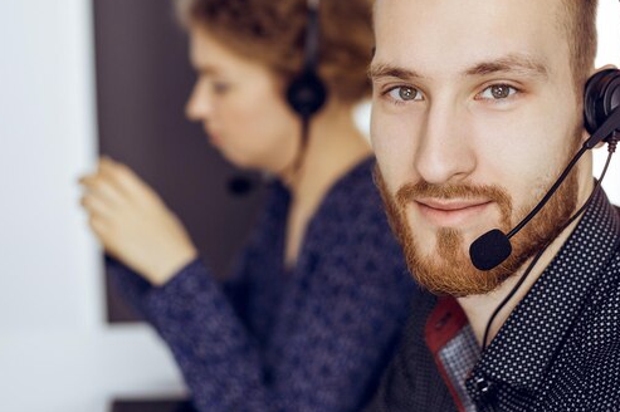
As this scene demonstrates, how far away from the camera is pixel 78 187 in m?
2.09

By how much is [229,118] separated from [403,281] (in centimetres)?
41

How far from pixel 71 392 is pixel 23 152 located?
0.85 m

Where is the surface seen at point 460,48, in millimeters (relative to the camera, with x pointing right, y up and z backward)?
(112, 117, -788)

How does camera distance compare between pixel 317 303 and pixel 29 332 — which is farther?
pixel 29 332

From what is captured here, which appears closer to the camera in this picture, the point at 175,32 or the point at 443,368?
the point at 443,368

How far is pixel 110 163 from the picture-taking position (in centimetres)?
140

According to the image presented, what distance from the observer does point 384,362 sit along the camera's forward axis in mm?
1266

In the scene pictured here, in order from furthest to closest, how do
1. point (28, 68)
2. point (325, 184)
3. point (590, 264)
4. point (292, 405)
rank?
point (28, 68) > point (325, 184) > point (292, 405) > point (590, 264)

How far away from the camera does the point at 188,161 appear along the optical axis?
7.47 feet

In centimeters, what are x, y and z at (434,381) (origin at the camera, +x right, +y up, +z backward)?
(11, -16, -96)

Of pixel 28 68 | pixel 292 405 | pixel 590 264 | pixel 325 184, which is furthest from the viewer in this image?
pixel 28 68

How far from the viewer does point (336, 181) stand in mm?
1409

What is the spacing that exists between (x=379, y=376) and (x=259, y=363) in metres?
0.15

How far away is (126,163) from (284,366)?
3.54 ft

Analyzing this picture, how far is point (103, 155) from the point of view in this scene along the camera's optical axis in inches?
90.0

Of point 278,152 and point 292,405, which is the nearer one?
point 292,405

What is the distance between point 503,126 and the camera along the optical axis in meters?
0.81

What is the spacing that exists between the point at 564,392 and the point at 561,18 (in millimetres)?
279

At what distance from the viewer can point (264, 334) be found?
158 centimetres

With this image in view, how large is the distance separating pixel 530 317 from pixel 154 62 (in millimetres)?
1539

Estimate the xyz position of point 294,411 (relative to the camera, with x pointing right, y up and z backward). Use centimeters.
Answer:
(-2, -24, -126)

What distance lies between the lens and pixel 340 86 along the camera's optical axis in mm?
1512
